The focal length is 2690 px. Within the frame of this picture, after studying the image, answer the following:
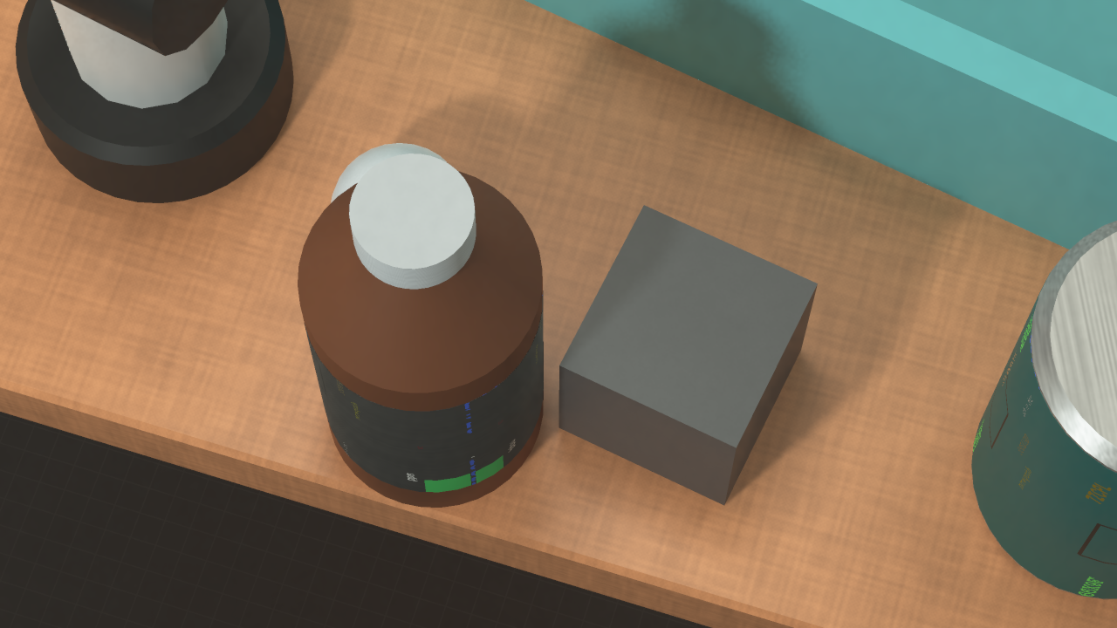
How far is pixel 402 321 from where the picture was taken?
0.66 m

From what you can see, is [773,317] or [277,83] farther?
[277,83]

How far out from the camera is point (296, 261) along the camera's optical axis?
790 millimetres

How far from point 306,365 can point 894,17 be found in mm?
195

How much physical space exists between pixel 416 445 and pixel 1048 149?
0.19m

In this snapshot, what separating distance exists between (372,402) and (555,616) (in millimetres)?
1046

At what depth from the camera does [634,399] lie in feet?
2.36

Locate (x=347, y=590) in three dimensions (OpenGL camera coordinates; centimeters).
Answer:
(-13.5, -17.7, -172.3)

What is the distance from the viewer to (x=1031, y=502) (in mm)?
712

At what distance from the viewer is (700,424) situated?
2.352ft

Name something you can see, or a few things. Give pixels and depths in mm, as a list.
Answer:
- cube [683,354]: 724 mm

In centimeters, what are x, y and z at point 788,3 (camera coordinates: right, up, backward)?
(6.3, 8.6, -74.3)

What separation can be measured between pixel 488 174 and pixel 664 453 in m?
0.11

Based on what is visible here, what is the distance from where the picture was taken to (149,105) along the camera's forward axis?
2.521 ft

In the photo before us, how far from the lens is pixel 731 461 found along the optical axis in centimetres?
72.6

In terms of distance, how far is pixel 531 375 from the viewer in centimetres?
71.0

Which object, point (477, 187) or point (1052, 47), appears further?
point (1052, 47)

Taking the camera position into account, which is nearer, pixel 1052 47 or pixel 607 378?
pixel 607 378
